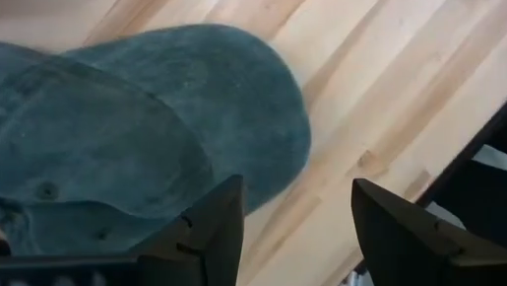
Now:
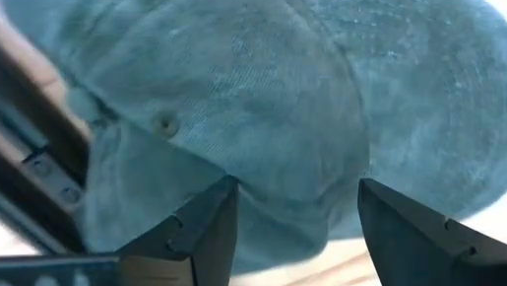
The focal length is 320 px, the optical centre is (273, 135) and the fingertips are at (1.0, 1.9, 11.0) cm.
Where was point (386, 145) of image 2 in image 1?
[211, 139]
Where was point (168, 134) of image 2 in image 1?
[53, 197]
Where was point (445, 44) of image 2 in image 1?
[219, 65]
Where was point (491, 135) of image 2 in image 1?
[275, 105]
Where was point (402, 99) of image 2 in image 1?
[206, 107]
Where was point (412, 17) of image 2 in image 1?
[191, 57]
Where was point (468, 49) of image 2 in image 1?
[234, 62]
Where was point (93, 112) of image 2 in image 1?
out of view
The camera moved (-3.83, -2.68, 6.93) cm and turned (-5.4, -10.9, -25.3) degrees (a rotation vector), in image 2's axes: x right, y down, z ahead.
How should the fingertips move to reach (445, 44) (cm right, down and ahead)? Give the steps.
Match in image 1: (219, 65)
Lens distortion: small
Without the rotation = (219, 65) rotated by (5.4, 10.9, 25.3) degrees = (320, 30)
Shift in x = 320 - 445 = -125 px
Pixels from centre = 320 - 273 = 47 px
Depth = (focal length · move right - pixels from centre · move ahead) / shift = (320 · (-3.83) - 47 · 6.93) / (-125) = (-1225.6 - 325.71) / (-125) = -1551.31 / (-125) = 12.4 cm
Right of the camera = (x - centre x) · depth / focal length = (445 - 273) · 12.4 / 320 = 6.7 cm
Down from the camera = (y - centre y) · depth / focal length = (44 - 135) · 12.4 / 320 = -3.5 cm
From the fingertips = (right, down, depth) - fingertips = (6.7, -3.5, 12.4) - (1.0, 1.9, 11.0) = (5.7, -5.4, 1.4) cm
Between the fingers? no
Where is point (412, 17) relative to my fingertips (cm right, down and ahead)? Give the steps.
Match in image 1: (191, 57)
Lens distortion: small
Without the rotation = (191, 57) rotated by (5.4, 10.9, 25.3) degrees = (298, 12)
Shift in x = 298 - 412 = -114 px
Pixels from centre = 298 - 273 = 25 px
Depth = (focal length · move right - pixels from centre · move ahead) / shift = (320 · (-3.83) - 25 · 6.93) / (-114) = (-1225.6 - 173.25) / (-114) = -1398.85 / (-114) = 12.3 cm
Right of the camera = (x - centre x) · depth / focal length = (412 - 273) · 12.3 / 320 = 5.3 cm
Down from the camera = (y - centre y) · depth / focal length = (17 - 135) · 12.3 / 320 = -4.5 cm
From the fingertips = (right, down, depth) - fingertips = (5.3, -4.5, 12.3) - (1.0, 1.9, 11.0) = (4.3, -6.4, 1.3) cm
Between the fingers? no
